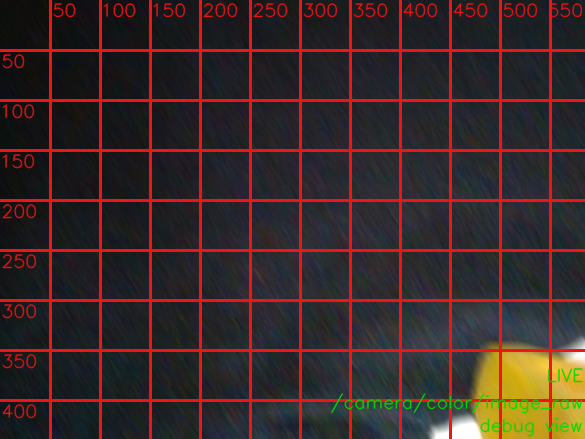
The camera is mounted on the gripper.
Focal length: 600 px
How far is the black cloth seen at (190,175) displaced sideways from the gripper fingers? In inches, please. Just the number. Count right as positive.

-0.4

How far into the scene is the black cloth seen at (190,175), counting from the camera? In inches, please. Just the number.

5.8

